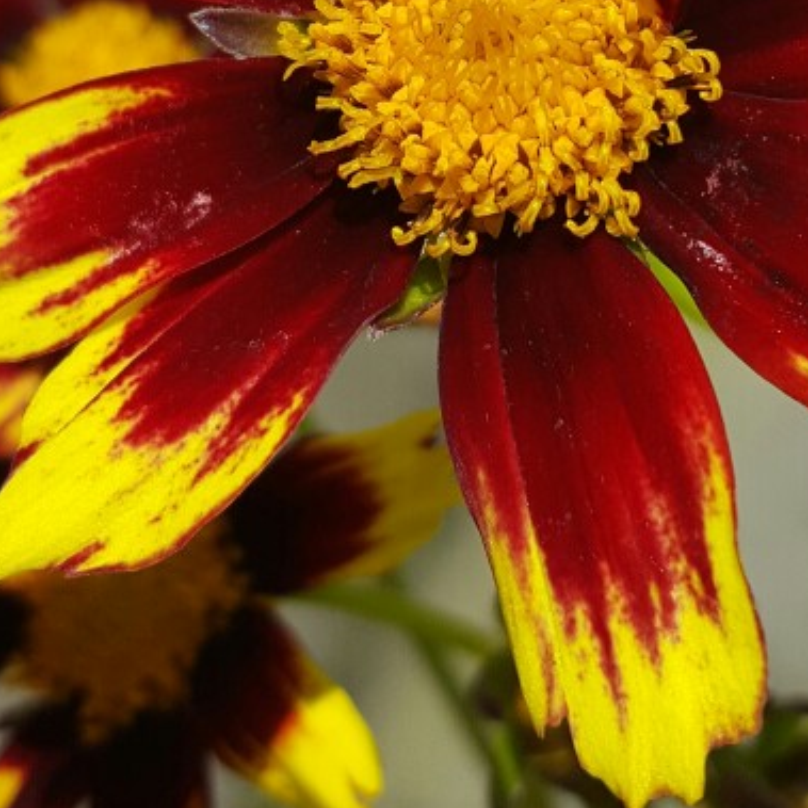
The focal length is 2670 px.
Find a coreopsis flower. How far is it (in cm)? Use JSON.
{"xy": [542, 97], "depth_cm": 8.5}
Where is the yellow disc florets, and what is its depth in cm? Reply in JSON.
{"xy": [502, 47], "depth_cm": 8.6}
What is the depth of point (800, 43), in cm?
8.6
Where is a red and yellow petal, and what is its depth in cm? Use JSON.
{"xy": [602, 508], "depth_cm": 8.2}
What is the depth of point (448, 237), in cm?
8.6
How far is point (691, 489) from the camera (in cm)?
8.1
